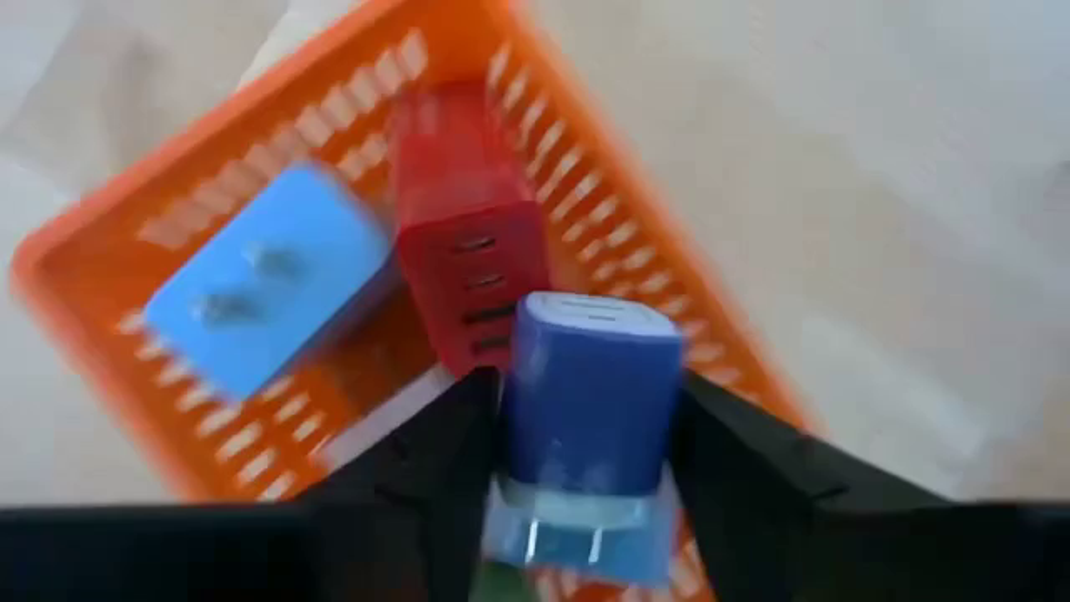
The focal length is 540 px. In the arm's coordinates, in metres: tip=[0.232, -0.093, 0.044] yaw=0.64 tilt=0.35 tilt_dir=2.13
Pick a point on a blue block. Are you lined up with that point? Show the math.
Blue block: at (589, 402)
Spot straight below the gripper: (586, 391)
Error right in the image ≈ -0.002 m
Error up in the image ≈ 0.003 m
Image right, in the arm's axes = (cos(yaw), sin(yaw)) = (cos(0.64), sin(0.64)) = (0.802, 0.597)
Image up, in the arm's axes = (-sin(yaw), cos(yaw)) = (-0.597, 0.802)
Move = error right · image right + error up · image up = -0.002 · (0.802, 0.597) + 0.003 · (-0.597, 0.802) = (-0.003, 0.001) m
New position = tip + move = (0.232, -0.093) + (-0.003, 0.001) = (0.229, -0.092) m
Length of the move = √((-0.003)² + 0.001²) = 0.003 m
Lined up (within 0.02 m)? 0.003 < 0.02, so yes
